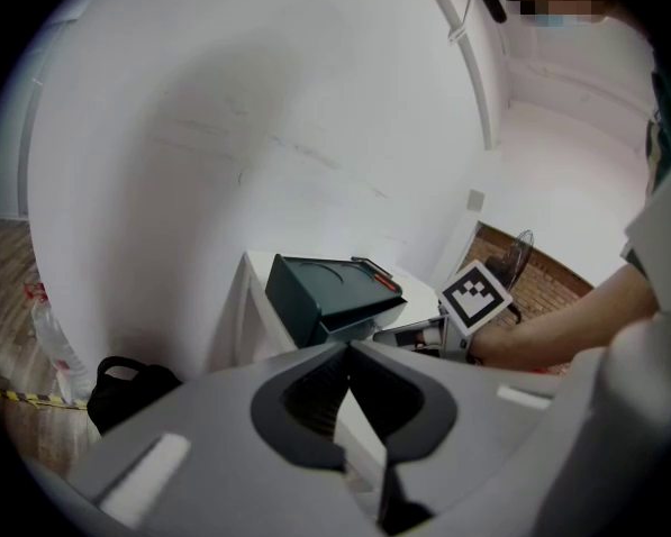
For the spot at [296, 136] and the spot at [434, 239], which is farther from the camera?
The spot at [434, 239].

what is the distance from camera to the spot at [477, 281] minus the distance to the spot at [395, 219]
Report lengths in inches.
Around -22.5 inches.

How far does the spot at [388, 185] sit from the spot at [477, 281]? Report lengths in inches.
Around 21.7 inches.

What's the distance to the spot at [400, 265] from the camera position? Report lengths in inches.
Around 39.6 inches.

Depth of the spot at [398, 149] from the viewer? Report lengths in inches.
Around 20.6 inches.

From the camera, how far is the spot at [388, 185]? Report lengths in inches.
Around 23.2 inches.

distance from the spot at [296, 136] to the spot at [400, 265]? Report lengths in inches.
Around 35.0 inches.

